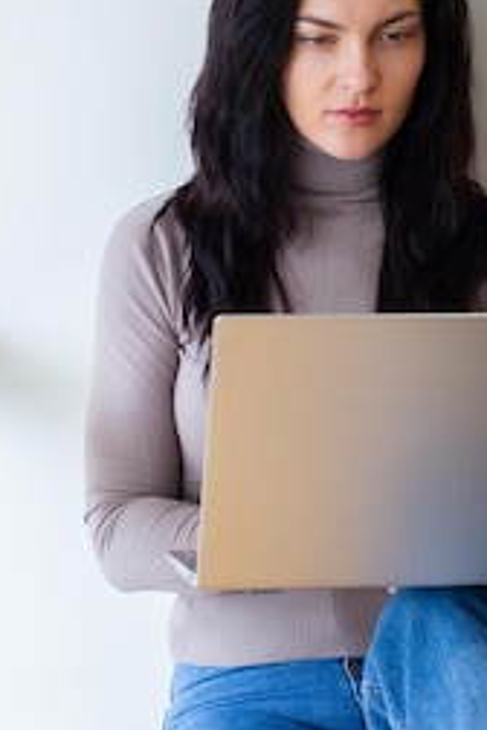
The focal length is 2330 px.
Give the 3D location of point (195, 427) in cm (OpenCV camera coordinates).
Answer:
(-4, 6, 218)

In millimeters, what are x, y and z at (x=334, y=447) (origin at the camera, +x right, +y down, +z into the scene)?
(70, 63, 1777)

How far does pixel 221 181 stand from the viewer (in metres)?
2.16

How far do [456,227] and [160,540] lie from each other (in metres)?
0.40

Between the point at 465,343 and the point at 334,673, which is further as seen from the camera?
the point at 334,673

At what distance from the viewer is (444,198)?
2161 mm

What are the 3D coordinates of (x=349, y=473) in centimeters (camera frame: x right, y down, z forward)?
(8, 8, 179)

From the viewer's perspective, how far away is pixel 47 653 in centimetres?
237

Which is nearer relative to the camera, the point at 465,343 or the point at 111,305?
the point at 465,343

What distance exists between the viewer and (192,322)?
2.16 meters

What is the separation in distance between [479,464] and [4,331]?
0.65 m

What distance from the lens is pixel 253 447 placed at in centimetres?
177

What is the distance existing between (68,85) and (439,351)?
0.64m

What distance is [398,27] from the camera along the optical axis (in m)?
2.11

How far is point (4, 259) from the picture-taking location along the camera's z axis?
2.28m

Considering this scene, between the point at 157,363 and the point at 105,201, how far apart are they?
0.62ft

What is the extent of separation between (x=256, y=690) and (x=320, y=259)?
41 cm

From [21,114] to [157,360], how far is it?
281 mm

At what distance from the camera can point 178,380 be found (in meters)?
2.19

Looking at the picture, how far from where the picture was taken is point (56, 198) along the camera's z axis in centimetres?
226
